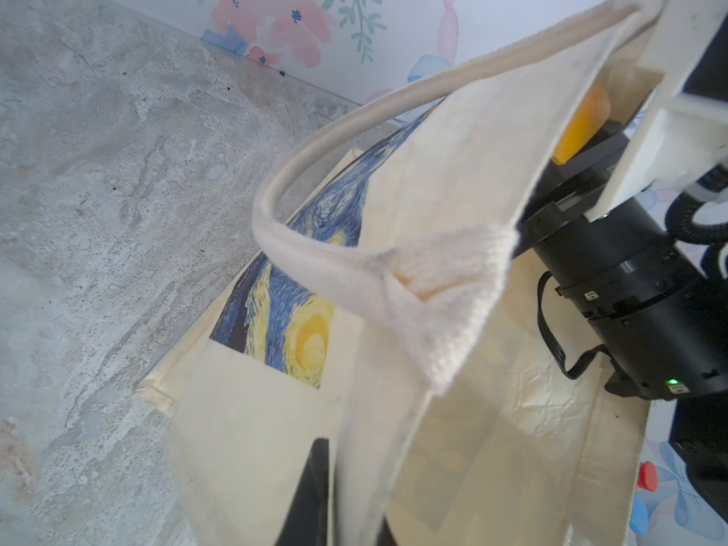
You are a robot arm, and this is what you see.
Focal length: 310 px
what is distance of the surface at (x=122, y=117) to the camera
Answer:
282 millimetres
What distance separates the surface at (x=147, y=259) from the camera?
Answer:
269 millimetres
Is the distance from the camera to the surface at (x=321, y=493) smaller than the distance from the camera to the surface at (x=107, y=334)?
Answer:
yes
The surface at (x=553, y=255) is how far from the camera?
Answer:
202 millimetres
